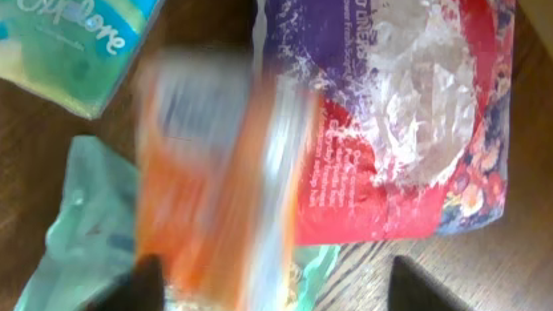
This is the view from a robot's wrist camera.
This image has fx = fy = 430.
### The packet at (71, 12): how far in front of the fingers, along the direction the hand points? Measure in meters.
about 0.094 m

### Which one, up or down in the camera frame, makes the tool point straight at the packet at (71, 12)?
up

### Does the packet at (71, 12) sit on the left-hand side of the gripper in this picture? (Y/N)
Y

